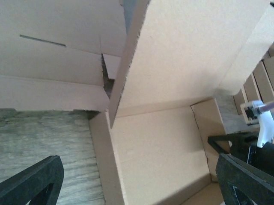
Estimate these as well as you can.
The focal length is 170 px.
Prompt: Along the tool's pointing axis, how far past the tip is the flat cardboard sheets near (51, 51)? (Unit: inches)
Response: 7.3 inches

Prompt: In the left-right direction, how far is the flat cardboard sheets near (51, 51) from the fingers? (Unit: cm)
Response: 13.1 centimetres to the left

